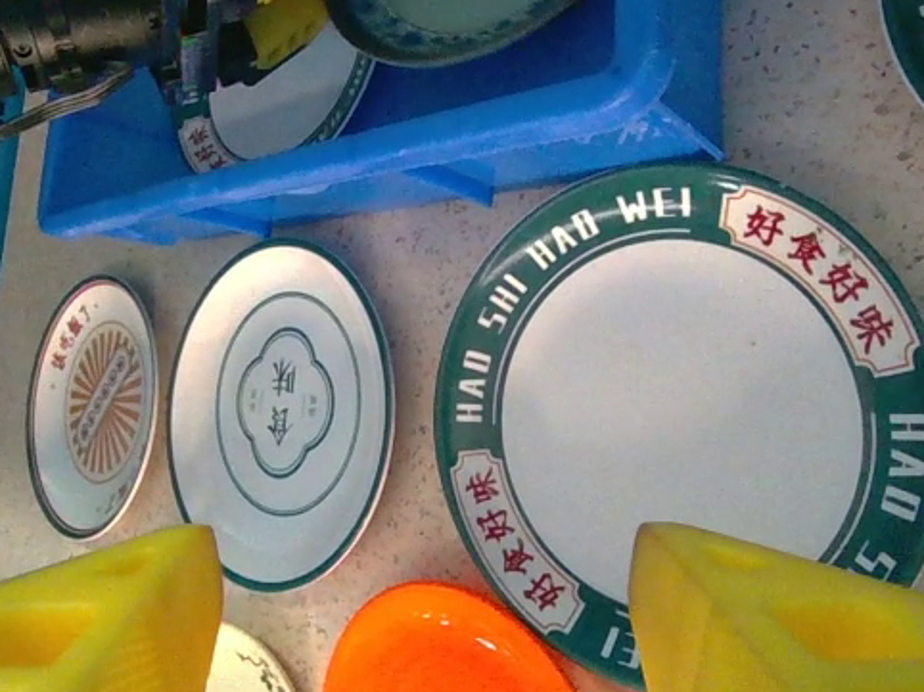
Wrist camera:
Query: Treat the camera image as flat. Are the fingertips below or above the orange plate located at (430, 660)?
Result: above
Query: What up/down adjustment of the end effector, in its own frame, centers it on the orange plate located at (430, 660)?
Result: 0.207 m down
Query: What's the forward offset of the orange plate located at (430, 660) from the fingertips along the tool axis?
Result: roughly 0.142 m
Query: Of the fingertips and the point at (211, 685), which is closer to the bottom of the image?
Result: the point at (211, 685)
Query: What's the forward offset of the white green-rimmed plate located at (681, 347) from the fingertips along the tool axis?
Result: roughly 0.161 m
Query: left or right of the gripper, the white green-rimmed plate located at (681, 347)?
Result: right
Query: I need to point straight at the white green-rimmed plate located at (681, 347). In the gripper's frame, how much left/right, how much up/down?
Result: 0.093 m right, 0.066 m down
